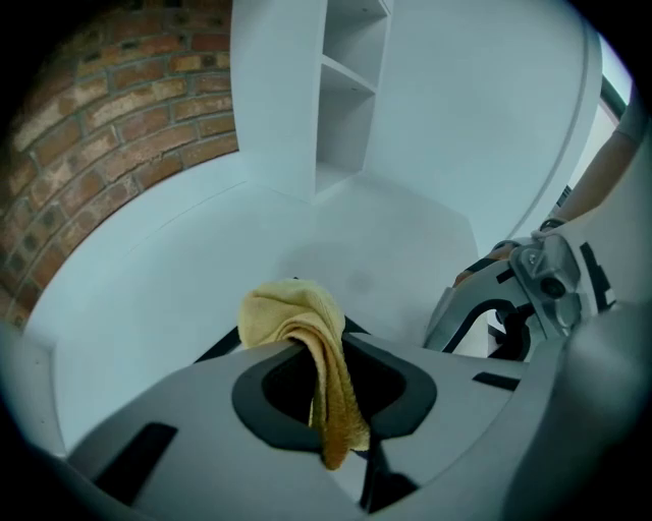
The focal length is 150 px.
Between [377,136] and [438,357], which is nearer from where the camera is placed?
[438,357]

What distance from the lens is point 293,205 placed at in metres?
0.295

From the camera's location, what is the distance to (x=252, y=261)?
190mm

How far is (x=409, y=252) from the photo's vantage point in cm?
22.8

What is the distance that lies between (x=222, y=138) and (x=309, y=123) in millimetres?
302

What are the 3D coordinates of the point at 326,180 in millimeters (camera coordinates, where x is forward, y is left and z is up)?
(361, 3, 199)

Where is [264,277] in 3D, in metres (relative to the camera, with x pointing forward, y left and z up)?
(0.176, 0.076, -0.021)

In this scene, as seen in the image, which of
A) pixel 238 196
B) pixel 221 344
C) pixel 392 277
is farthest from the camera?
pixel 238 196

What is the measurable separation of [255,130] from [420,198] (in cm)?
45.3

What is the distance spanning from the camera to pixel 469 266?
0.227 meters

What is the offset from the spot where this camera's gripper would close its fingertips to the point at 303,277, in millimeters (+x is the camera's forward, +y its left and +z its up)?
(71, 37, 32)

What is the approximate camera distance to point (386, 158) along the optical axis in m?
0.397

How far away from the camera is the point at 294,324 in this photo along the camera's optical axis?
94mm

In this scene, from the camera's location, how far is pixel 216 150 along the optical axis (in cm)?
31.2

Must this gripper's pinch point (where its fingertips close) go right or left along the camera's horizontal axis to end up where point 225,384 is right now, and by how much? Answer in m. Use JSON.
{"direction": "left", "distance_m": 0.047}

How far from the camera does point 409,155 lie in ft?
1.178

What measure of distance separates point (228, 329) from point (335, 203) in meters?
0.286

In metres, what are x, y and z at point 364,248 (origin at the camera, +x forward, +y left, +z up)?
(0.224, -0.054, 0.016)

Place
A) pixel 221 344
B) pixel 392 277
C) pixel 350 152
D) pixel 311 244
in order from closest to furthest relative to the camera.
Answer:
pixel 221 344
pixel 392 277
pixel 311 244
pixel 350 152

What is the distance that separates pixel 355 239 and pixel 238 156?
1.178 ft

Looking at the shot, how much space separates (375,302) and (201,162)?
0.508 meters

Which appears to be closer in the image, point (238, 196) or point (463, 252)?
point (463, 252)

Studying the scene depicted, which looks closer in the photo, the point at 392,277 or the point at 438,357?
the point at 438,357

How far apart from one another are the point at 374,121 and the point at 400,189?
21.4 cm

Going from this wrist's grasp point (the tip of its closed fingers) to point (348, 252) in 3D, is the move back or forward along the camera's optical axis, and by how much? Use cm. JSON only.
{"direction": "forward", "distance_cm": 10.6}

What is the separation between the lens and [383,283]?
0.607 feet

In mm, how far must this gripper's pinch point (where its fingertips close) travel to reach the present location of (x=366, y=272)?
101
